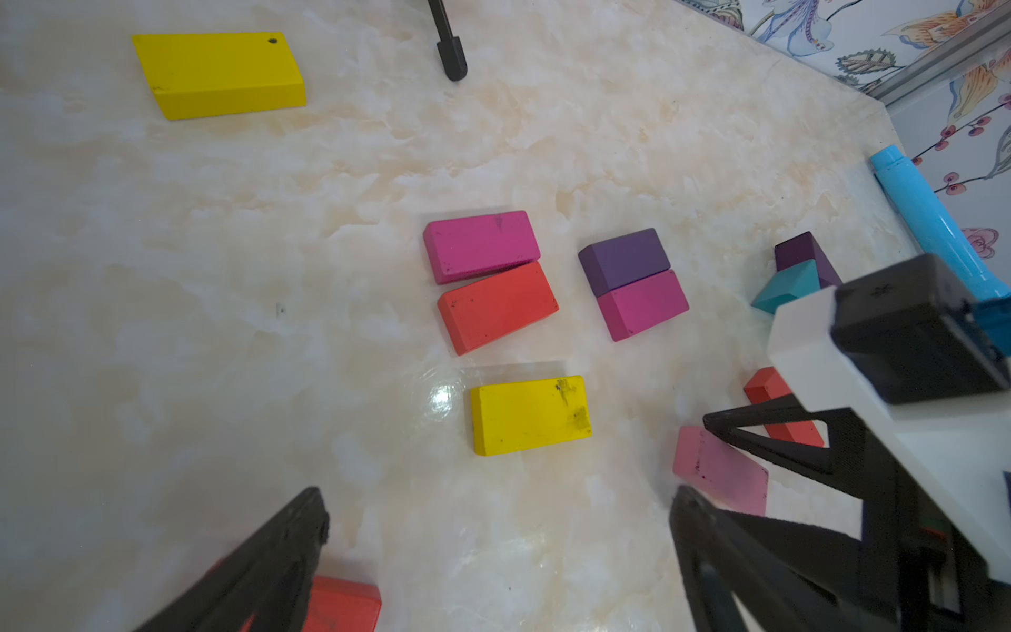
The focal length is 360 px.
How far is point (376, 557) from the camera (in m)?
0.146
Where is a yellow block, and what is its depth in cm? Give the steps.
Position in the image: (529, 415)
Endpoints: (472, 423), (587, 404)
Span in the image = sqrt((587 - 472)^2 + (423 - 404)^2) = 117 px
Real span: about 6.2 cm
Distance from the camera = focal length * real span / span in the image = 360 * 6.2 / 117 = 19.1 cm
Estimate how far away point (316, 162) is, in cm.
18.2
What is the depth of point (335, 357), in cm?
16.1
